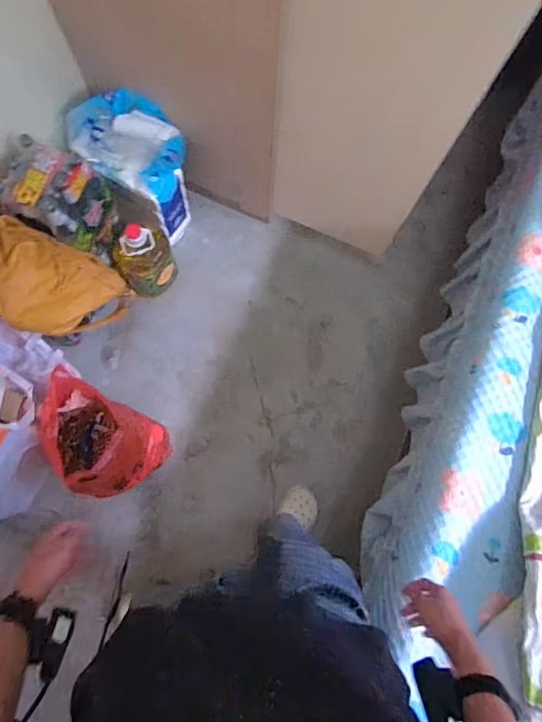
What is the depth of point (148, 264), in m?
1.345
